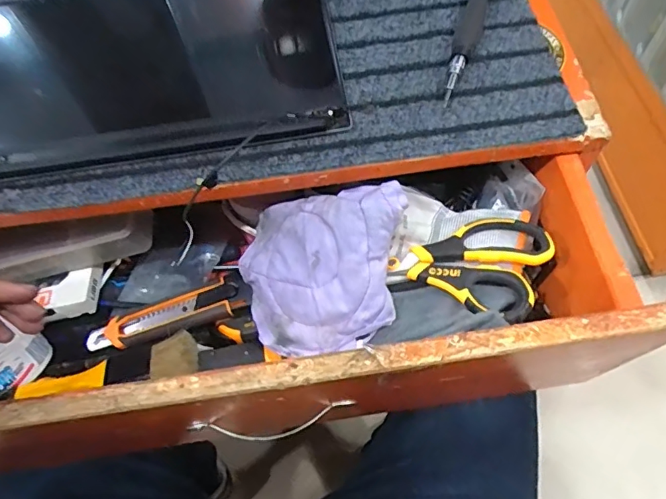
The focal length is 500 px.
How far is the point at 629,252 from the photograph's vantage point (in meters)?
1.148

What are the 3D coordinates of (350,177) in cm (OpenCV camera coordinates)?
(1.4, -5.7, 39.0)

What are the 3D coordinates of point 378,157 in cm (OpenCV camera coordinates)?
(3.5, -7.1, 38.3)

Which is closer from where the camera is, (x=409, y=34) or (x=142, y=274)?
(x=409, y=34)

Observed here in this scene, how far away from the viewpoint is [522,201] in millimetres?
419

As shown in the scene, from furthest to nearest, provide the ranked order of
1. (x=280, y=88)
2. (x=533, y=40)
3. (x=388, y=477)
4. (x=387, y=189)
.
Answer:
(x=280, y=88) > (x=388, y=477) > (x=533, y=40) > (x=387, y=189)

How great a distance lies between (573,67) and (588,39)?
82.2 centimetres

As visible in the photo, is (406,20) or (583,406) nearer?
(406,20)

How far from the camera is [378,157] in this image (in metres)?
0.383

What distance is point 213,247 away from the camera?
0.528 m

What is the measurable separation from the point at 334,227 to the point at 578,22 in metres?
1.011

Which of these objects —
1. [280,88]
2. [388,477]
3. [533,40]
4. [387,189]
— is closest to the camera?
[387,189]

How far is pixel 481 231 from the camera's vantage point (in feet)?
1.338

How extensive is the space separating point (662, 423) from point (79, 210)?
113.6cm

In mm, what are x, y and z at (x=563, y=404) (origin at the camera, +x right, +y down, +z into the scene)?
(493, 331, 1061)

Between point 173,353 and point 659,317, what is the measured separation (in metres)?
0.367

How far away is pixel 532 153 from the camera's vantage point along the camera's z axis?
395mm

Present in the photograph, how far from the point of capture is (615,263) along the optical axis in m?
0.360

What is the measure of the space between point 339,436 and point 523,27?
852 millimetres

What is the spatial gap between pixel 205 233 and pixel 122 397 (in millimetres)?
237

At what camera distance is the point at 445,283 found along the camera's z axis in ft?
1.258

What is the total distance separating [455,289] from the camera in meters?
0.378

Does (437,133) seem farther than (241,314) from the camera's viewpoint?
No
